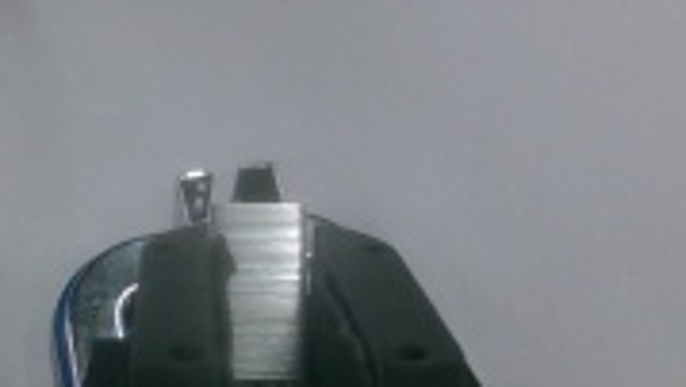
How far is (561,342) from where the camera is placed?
0.163 m

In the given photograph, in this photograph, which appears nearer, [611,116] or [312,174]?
[312,174]

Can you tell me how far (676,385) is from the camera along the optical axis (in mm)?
163

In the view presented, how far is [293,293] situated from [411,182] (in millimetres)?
83

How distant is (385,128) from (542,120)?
0.034 metres

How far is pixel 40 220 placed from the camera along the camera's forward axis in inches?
6.07

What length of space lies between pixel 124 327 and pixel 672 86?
140mm

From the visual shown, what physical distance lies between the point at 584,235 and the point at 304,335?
97 millimetres

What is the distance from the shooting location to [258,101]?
17.8cm

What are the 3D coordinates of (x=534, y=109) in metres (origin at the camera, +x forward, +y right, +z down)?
(0.190, 0.040, -0.018)

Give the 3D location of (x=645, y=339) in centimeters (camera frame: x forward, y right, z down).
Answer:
(16.7, 5.5, 2.8)

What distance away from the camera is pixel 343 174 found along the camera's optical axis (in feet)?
0.566

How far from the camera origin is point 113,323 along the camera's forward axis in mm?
112

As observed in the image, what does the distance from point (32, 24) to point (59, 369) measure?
8.2 cm

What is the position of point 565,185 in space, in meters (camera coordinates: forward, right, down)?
(0.181, 0.044, -0.001)

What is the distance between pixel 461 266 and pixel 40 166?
8.5 cm

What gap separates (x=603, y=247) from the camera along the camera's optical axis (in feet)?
0.575

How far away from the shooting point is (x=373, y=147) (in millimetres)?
178

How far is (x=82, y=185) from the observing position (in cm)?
16.0

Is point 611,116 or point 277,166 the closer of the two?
point 277,166

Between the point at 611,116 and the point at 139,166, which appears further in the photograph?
the point at 611,116
